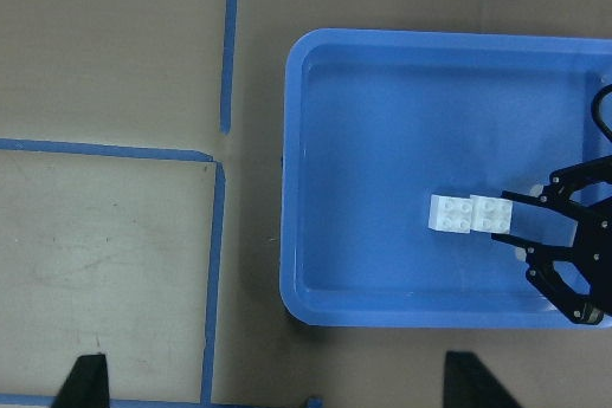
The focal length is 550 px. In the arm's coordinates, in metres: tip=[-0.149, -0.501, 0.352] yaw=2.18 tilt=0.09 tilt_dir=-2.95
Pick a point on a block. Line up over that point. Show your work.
Block: pixel (450, 212)
Where the gripper would land: (236, 212)
Gap right in the image: about 0.196 m
Gap up in the image: about -0.001 m
Image right, in the arm's axes = (cos(yaw), sin(yaw)) = (cos(2.18), sin(2.18)) = (-0.572, 0.820)
Image up, in the arm's axes = (-sin(yaw), cos(yaw)) = (-0.820, -0.572)
Move = gap right * image right + gap up * image up = 0.196 * (-0.572, 0.820) + (-0.001) * (-0.820, -0.572) = (-0.111, 0.161) m
Goal = tip + move = (-0.149, -0.501) + (-0.111, 0.161) = (-0.260, -0.340) m
Length of the move = sqrt((-0.111)^2 + 0.161^2) = 0.196 m
Lined up to begin with (within 0.02 m)? 0.196 >= 0.02, so no
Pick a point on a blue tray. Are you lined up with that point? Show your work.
Blue tray: pixel (400, 117)
Where the gripper would land: (236, 212)
Gap right in the image: about 0.156 m
Gap up in the image: about 0.087 m
Image right, in the arm's axes = (cos(yaw), sin(yaw)) = (cos(2.18), sin(2.18)) = (-0.572, 0.820)
Image up, in the arm's axes = (-sin(yaw), cos(yaw)) = (-0.820, -0.572)
Move = gap right * image right + gap up * image up = 0.156 * (-0.572, 0.820) + 0.087 * (-0.820, -0.572) = (-0.161, 0.078) m
Goal = tip + move = (-0.149, -0.501) + (-0.161, 0.078) = (-0.310, -0.423) m
Length of the move = sqrt((-0.161)^2 + 0.078^2) = 0.179 m
Lined up (within 0.02 m)? 0.179 >= 0.02, so no
